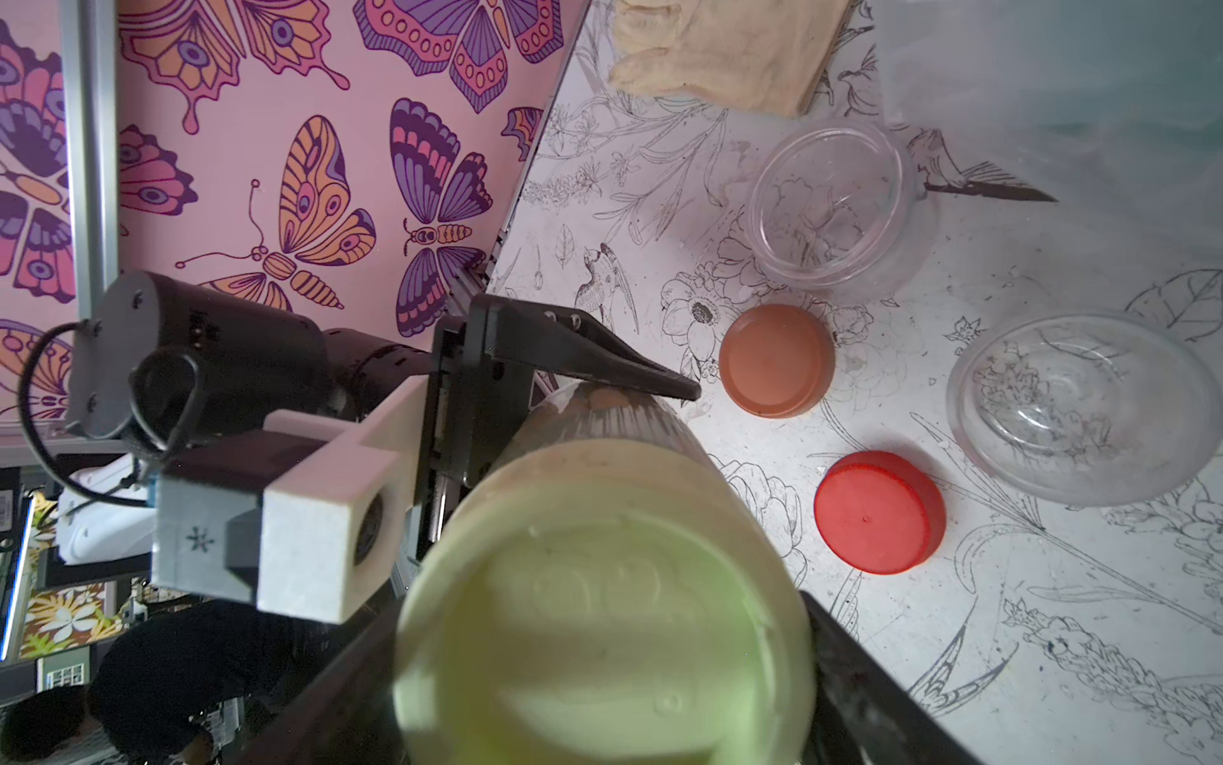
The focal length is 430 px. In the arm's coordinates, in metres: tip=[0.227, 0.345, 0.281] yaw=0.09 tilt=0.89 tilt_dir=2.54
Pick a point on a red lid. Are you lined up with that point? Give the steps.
Red lid: pixel (881, 514)
Going straight down, the gripper lands at: (872, 480)
Gap right in the picture ~ 0.004 m
Gap up in the picture ~ -0.018 m
Picture right, in the arm's axes = (cos(yaw), sin(yaw)) = (cos(0.09), sin(0.09)) = (0.996, 0.090)
Picture up, in the arm's axes = (-sin(yaw), cos(yaw)) = (-0.090, 0.996)
Move = gap right * picture right + gap up * picture up = 0.004 * (0.996, 0.090) + (-0.018) * (-0.090, 0.996) = (0.006, -0.018) m
Target = tip + move = (0.227, 0.345) + (0.006, -0.018) = (0.233, 0.327) m
Length of the move = sqrt(0.006**2 + (-0.018)**2) = 0.019 m
Lined up (within 0.02 m)? 0.019 < 0.02, so yes
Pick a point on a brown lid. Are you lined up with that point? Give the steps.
Brown lid: pixel (774, 359)
Going straight down, the gripper lands at: (872, 480)
Gap right in the picture ~ -0.064 m
Gap up in the picture ~ 0.075 m
Picture right, in the arm's axes = (cos(yaw), sin(yaw)) = (cos(0.09), sin(0.09)) = (0.996, 0.090)
Picture up, in the arm's axes = (-sin(yaw), cos(yaw)) = (-0.090, 0.996)
Move = gap right * picture right + gap up * picture up = -0.064 * (0.996, 0.090) + 0.075 * (-0.090, 0.996) = (-0.070, 0.069) m
Target = tip + move = (0.227, 0.345) + (-0.070, 0.069) = (0.157, 0.414) m
Length of the move = sqrt((-0.070)**2 + 0.069**2) = 0.098 m
Lined up (within 0.02 m)? 0.098 >= 0.02, so no
